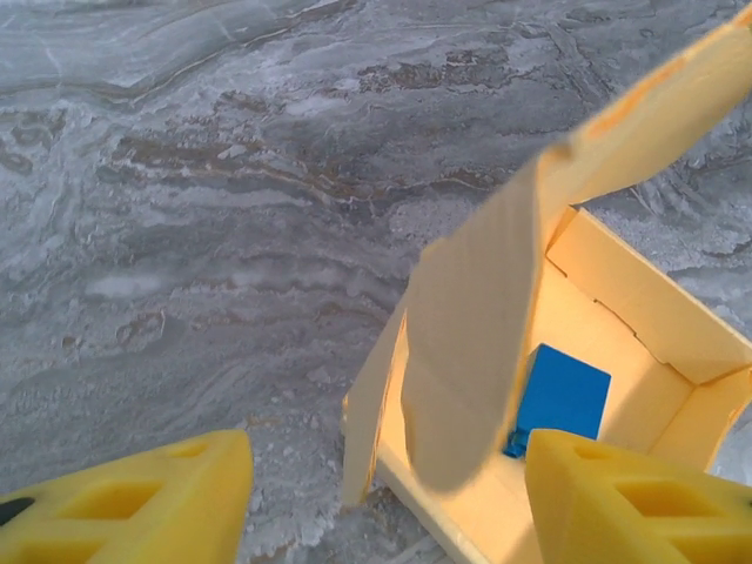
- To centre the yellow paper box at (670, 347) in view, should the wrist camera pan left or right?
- right
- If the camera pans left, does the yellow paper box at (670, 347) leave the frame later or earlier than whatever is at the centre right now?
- earlier
